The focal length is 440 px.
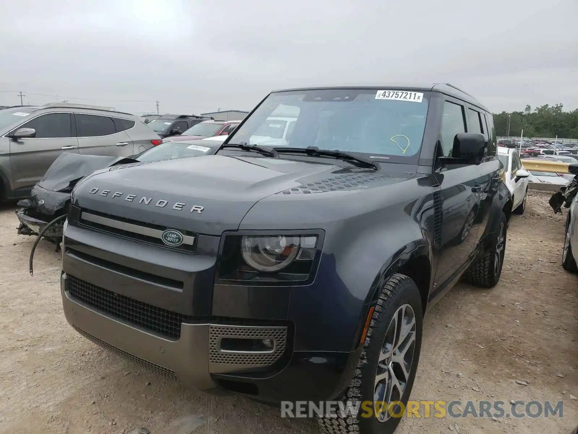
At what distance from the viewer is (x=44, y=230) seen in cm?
333

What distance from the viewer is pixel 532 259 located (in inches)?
234

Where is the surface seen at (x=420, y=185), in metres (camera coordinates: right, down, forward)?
(0.76, -0.18, 2.51)

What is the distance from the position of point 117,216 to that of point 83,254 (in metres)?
0.33

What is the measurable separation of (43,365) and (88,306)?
1065mm

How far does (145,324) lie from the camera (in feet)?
6.42

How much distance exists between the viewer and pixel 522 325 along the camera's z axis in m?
3.85

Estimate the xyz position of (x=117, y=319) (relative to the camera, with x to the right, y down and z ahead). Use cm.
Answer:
(-80, 48, 204)

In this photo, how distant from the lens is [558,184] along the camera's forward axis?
11797 millimetres

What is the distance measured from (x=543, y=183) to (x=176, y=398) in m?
12.3

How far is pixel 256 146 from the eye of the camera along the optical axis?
3133 mm

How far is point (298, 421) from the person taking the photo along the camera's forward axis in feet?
7.82

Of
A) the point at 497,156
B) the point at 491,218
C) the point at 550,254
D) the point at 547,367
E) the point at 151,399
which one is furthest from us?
the point at 550,254

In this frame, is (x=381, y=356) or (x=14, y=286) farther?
(x=14, y=286)

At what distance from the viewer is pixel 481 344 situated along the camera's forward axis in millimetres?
3451

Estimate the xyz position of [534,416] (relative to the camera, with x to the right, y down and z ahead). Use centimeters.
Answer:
(147, 119, 260)

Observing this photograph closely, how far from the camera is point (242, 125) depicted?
355 cm

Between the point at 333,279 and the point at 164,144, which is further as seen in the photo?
the point at 164,144

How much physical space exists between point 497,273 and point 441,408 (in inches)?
98.1

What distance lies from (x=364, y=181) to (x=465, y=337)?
2.00 m

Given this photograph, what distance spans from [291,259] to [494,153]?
3.66 m

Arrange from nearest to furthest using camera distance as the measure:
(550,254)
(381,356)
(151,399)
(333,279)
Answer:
(333,279)
(381,356)
(151,399)
(550,254)

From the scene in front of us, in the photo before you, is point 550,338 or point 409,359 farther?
point 550,338
